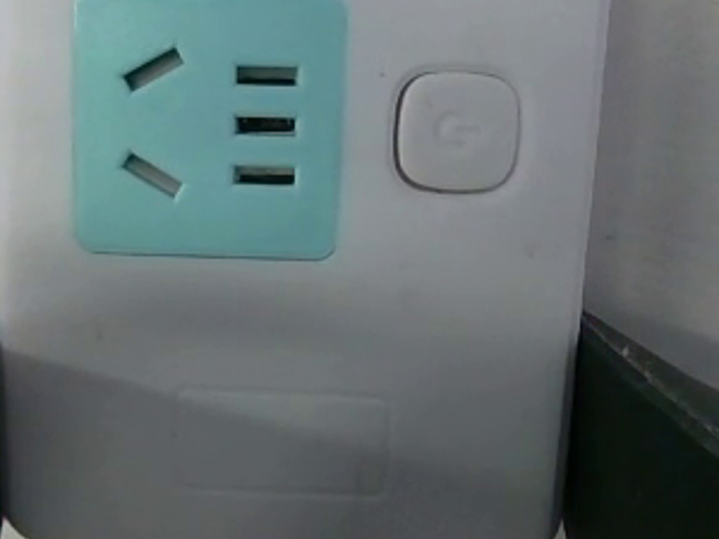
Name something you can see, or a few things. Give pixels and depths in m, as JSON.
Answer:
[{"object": "socket", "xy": [300, 106], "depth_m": 0.116}]

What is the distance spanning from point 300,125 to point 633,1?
57mm

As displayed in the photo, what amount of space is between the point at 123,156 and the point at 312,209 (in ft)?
0.081

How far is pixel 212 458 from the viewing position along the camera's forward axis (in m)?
0.124

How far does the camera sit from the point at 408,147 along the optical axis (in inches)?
4.66

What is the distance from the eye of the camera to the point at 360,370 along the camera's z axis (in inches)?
4.87

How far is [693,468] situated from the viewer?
9.6cm

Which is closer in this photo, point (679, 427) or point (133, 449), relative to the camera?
point (679, 427)

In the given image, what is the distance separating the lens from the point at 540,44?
11.7cm

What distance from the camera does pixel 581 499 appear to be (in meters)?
0.131

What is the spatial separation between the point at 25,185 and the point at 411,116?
50mm

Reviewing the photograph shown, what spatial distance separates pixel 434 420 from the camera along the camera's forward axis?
0.126 meters

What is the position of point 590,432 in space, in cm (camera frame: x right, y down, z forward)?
(3.0, 2.1, 12.7)

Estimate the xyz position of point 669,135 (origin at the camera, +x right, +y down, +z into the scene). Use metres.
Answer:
(0.045, -0.020, 0.141)

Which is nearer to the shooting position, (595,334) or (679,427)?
(679,427)

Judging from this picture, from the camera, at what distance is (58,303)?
0.395 feet

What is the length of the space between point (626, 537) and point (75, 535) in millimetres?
70
